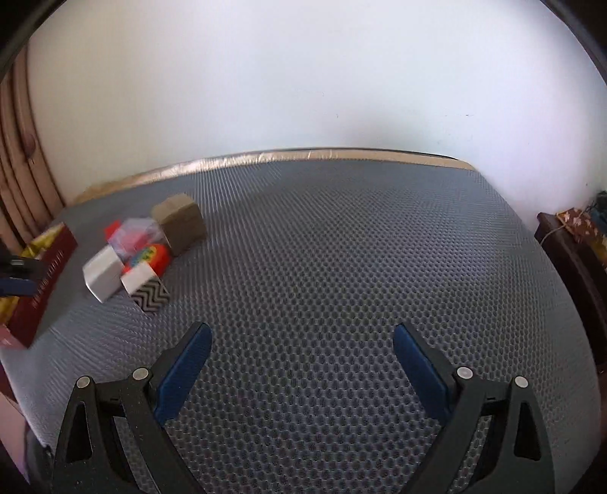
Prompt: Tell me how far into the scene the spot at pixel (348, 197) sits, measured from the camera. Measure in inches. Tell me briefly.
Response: Estimated at 11.0 in.

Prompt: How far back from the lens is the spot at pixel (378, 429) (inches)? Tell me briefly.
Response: That's 4.2 in.

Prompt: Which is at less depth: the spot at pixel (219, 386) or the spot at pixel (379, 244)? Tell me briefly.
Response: Should be the spot at pixel (219, 386).

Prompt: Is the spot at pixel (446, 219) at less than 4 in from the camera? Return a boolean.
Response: false

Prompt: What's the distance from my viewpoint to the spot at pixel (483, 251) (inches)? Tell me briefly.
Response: The spot at pixel (483, 251) sits about 7.7 in away.

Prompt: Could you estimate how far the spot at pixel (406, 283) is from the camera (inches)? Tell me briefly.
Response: Roughly 7.1 in from the viewpoint.

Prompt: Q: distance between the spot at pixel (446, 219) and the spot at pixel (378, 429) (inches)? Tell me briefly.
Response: approx 9.2 in

